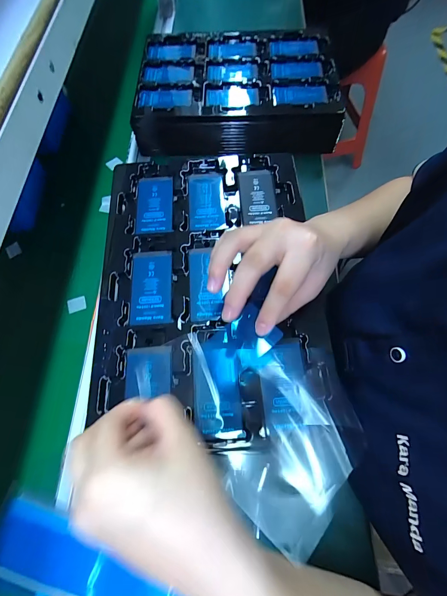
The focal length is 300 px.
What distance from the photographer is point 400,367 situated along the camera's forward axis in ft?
0.757

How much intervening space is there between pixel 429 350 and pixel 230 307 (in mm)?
142

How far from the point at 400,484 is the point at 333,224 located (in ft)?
0.729

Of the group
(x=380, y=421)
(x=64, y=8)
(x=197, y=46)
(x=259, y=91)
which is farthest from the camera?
(x=197, y=46)

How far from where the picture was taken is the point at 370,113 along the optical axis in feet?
3.901

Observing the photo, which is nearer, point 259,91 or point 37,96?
point 37,96

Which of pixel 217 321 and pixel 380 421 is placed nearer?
pixel 380 421

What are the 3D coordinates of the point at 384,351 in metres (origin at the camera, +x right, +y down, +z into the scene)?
(0.130, 0.043, 0.245)

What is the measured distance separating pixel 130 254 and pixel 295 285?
7.52 inches

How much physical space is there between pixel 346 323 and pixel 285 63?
474 millimetres

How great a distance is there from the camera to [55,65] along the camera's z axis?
0.323 m

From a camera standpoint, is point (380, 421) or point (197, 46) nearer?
point (380, 421)

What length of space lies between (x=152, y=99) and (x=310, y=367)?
490 mm

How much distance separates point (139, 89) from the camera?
1.647 ft

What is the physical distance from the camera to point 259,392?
280 millimetres

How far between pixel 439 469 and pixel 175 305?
24.4 centimetres

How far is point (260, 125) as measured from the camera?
465 millimetres

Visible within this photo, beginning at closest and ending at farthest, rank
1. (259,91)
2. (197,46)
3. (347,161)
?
(259,91) → (197,46) → (347,161)

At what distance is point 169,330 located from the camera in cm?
29.9

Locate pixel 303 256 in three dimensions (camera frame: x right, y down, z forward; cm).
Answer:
(6.1, -3.2, 23.1)

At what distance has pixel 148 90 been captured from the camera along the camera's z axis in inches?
19.95

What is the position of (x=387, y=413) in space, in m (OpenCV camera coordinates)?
(0.128, 0.090, 0.235)

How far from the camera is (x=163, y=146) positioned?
505 mm
